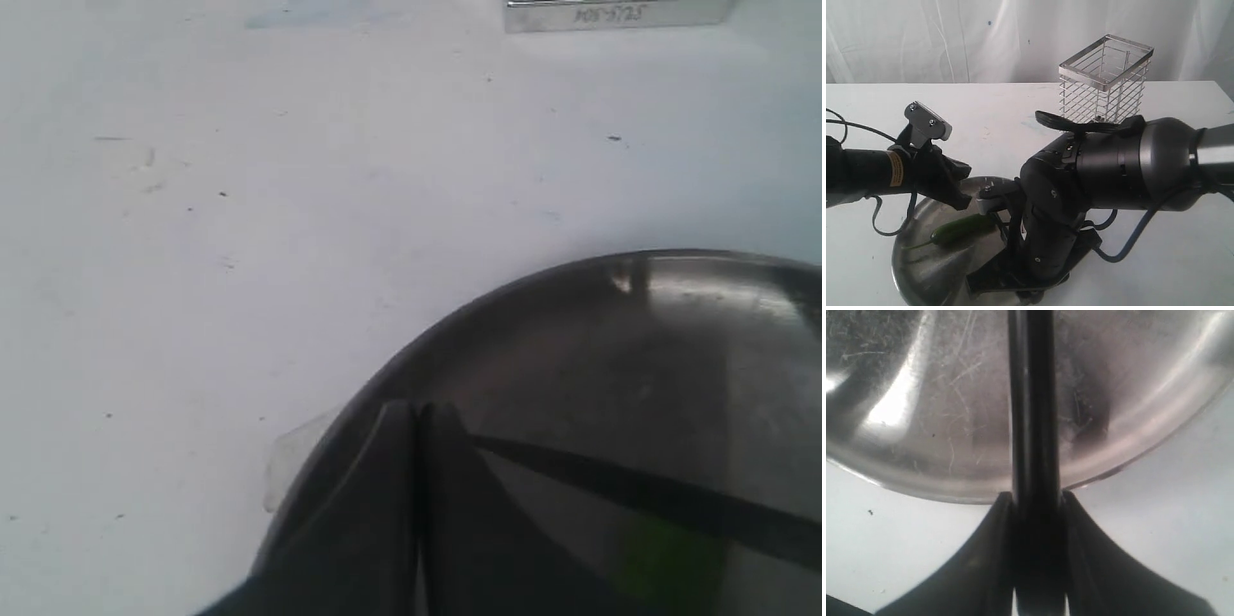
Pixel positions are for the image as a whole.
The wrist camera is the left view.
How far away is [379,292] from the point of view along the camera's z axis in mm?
240

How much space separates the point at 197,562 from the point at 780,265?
0.209 m

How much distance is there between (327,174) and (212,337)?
3.41 inches

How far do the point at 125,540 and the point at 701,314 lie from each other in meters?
0.199

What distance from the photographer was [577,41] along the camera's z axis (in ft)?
0.996

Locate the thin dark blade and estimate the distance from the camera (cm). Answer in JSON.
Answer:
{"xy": [616, 485], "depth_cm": 19.4}

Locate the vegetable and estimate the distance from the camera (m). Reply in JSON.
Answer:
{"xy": [668, 564], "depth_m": 0.182}

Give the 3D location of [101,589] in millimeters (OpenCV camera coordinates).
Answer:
(-91, 92, 189)

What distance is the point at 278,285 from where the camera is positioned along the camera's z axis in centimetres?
24.5

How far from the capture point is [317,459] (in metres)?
0.199

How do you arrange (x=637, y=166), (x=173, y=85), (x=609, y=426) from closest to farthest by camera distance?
(x=609, y=426) → (x=637, y=166) → (x=173, y=85)

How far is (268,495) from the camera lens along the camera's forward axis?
0.659ft

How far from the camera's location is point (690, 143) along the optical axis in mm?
265

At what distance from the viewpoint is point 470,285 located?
237 mm

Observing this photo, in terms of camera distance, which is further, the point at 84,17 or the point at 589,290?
the point at 84,17

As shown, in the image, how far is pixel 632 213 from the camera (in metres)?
0.248

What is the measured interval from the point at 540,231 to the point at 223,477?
14.5 centimetres

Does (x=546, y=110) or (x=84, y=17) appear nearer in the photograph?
(x=546, y=110)

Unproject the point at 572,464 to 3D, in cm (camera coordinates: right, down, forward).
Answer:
(5.1, 5.8, 19.9)
